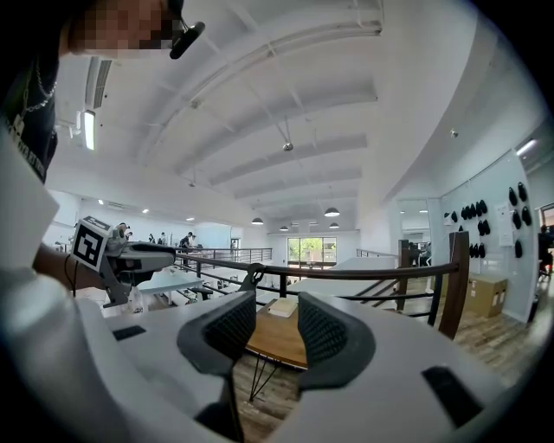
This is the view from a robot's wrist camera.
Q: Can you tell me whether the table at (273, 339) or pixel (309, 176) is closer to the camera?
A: The table at (273, 339).
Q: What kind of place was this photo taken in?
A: It was taken in a large indoor space with white walls and a high white ceiling.
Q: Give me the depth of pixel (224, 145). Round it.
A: About 2.7 m.
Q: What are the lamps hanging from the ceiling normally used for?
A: They are used to light up the room.
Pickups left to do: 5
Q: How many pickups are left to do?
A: 5 pickups
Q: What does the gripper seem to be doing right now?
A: It is being held up with its jaws open and empty, so no clear task is under way yet.
